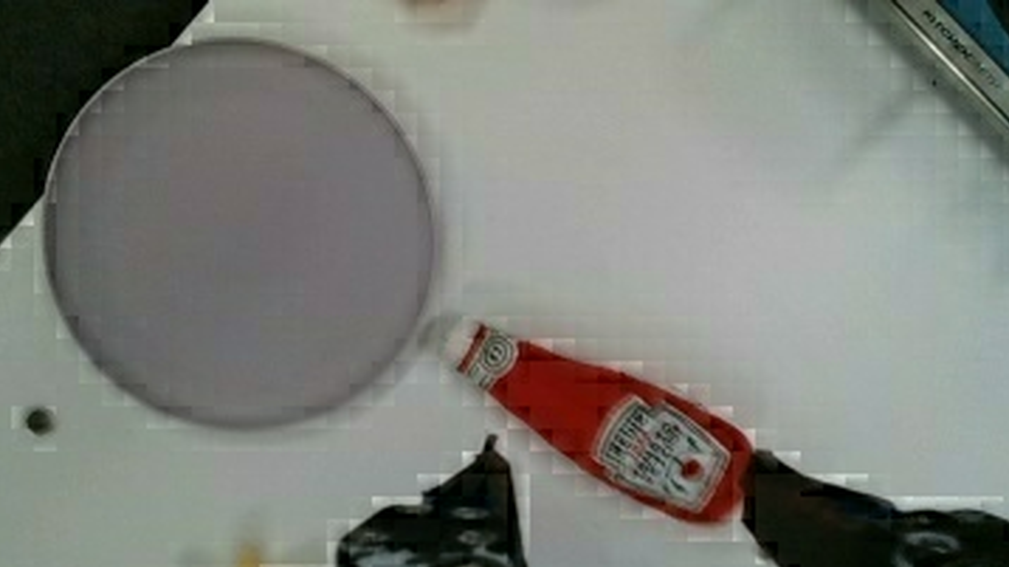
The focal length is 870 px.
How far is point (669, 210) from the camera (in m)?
0.564
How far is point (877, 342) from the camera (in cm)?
56.4
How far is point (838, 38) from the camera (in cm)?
56.9
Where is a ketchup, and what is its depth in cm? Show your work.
Position in the image: (638, 435)
Edges: (573, 462), (615, 369)
Span in pixels = √((615 − 573)² + (462 − 369)²) = 102 px
Actual span ≈ 6.2 cm
Depth = focal length × actual span ÷ span in pixels = 870 × 6.2 ÷ 102 = 52.9 cm
